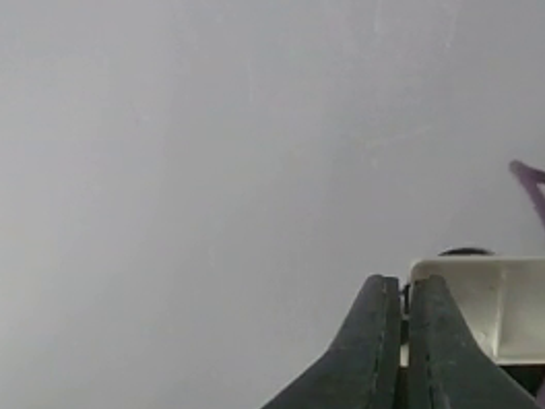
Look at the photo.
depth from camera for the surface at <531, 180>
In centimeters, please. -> 79.7 centimeters, roughly.
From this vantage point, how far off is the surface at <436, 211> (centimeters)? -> I'd say 80.6 centimeters.
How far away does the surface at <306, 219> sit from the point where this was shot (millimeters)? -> Maybe 804 millimeters.
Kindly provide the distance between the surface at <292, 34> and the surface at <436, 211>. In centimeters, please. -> approx 20.6 centimeters
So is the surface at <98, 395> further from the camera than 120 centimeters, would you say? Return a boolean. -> false
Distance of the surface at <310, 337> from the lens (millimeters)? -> 836 millimeters from the camera.
